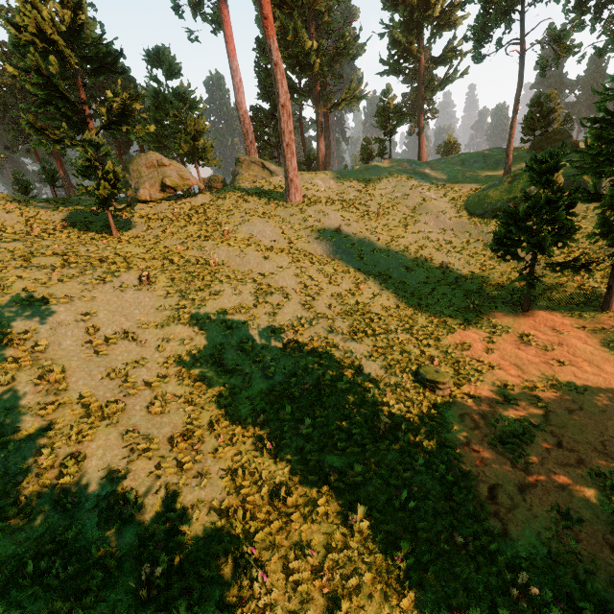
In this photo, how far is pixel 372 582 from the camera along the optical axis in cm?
709

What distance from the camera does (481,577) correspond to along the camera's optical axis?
7.13 m

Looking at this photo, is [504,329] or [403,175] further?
[403,175]

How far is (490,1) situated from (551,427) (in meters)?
34.3

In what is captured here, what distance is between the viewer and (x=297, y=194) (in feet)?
90.9

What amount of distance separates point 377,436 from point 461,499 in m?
2.99

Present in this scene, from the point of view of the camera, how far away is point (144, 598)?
6.17 metres

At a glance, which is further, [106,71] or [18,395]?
[106,71]

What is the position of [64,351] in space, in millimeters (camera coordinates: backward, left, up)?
(-11297, 8914, -1642)

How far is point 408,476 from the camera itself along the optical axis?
9562 millimetres

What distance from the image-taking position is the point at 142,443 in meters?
9.13

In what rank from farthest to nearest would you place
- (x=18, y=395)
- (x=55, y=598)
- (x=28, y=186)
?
(x=28, y=186)
(x=18, y=395)
(x=55, y=598)

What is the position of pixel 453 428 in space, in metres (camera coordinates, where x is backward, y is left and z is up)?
(-11.78, -5.61, -4.66)

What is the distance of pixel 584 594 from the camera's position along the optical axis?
7172 mm

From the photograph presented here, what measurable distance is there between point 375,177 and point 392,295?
2155cm

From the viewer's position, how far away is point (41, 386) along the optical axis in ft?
32.0

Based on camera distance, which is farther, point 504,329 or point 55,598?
point 504,329

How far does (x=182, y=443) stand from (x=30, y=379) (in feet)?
17.8

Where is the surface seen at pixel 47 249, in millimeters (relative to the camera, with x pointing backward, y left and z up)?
(-16500, 13948, 3068)

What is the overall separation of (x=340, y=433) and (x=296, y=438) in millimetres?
1586

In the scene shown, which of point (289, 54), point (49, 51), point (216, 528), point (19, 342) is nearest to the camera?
point (216, 528)

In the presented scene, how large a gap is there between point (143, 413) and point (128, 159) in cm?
8199

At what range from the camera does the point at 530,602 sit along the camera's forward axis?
6.81 metres
